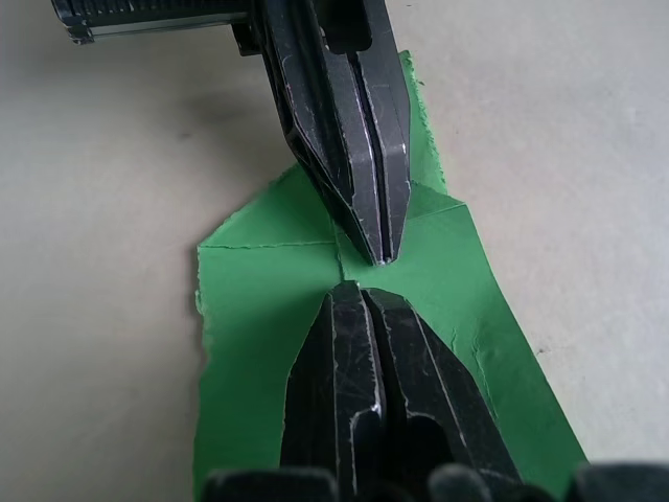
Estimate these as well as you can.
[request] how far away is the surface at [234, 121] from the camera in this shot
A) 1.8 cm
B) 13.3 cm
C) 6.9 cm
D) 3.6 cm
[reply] B) 13.3 cm
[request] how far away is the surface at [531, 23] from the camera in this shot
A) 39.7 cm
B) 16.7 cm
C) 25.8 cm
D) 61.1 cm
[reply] B) 16.7 cm
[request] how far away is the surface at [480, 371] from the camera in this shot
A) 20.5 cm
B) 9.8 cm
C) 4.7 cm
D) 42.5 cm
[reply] B) 9.8 cm
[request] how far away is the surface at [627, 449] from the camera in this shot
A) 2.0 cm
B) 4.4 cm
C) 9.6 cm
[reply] C) 9.6 cm
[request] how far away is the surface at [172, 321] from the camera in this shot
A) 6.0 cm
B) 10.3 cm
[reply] B) 10.3 cm
